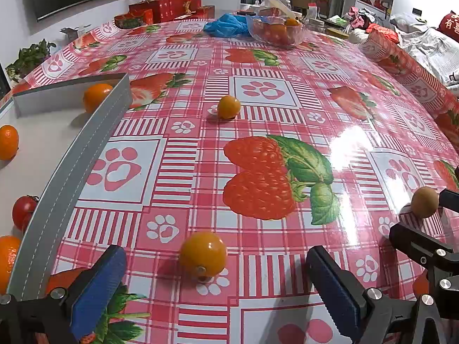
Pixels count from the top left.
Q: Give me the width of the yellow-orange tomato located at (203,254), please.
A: 24 millimetres
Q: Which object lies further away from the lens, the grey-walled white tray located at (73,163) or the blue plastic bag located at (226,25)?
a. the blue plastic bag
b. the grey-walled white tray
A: a
